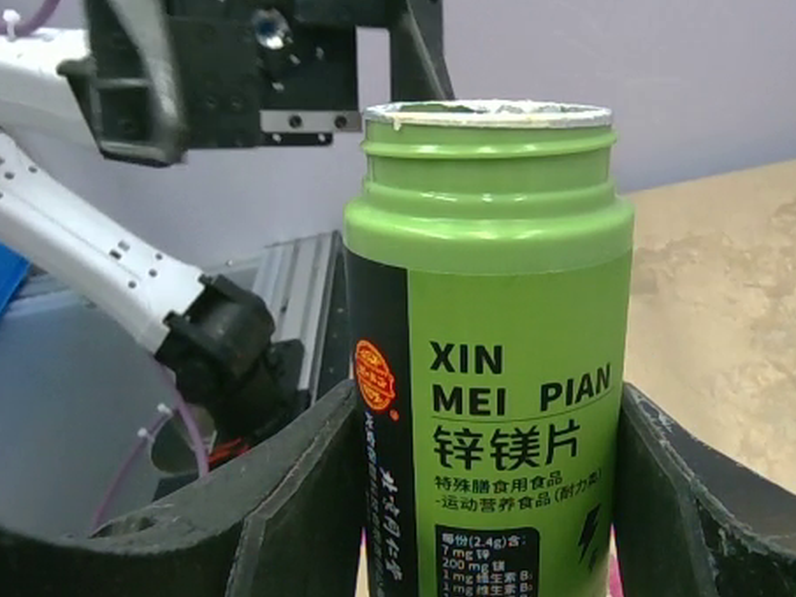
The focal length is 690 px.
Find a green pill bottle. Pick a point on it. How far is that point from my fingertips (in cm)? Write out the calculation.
Where the fingertips would meet: at (490, 396), depth ~ 14.9 cm
Green pill bottle: at (489, 232), depth ~ 9.6 cm
Ahead = object depth - fingertip depth = 9.6 - 14.9 = -5.3 cm
Right of the fingertips ~ 0.0 cm
Down from the fingertips ~ -2.9 cm
Total distance = sqrt(ahead**2 + right**2 + down**2) = sqrt((-5.3)**2 + 0.0**2 + (-2.9)**2) = 6.0 cm
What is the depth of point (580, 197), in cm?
10.1
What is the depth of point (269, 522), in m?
0.079
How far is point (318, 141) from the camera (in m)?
0.306
